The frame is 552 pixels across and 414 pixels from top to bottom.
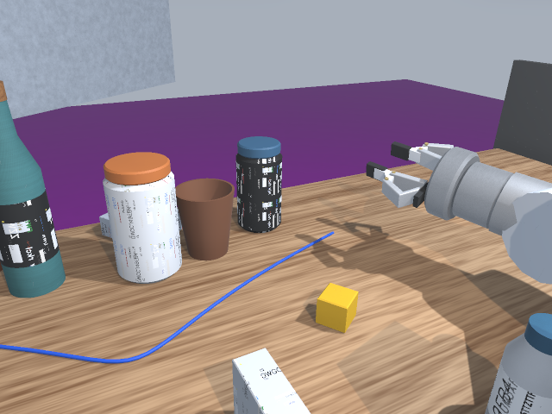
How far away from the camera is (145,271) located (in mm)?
504

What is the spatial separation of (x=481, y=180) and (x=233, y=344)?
0.307 meters

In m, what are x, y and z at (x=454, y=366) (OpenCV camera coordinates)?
(0.166, 0.148, 0.407)

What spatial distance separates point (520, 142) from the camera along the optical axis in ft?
3.182

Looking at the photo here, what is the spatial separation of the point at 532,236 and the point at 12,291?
1.815ft

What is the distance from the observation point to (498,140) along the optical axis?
1018 mm

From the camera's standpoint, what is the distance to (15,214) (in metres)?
0.449

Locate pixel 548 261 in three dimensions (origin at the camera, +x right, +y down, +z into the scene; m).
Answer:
(0.258, 0.052, 0.413)

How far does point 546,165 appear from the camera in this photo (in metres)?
0.919

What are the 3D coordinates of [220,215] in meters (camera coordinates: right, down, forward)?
(-0.069, 0.010, 0.537)

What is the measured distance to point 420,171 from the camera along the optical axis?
2.875 ft

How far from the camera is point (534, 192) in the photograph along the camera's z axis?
16.33 inches

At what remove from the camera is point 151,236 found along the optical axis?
1.601ft

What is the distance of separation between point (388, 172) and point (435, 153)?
67mm

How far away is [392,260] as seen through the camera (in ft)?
1.880
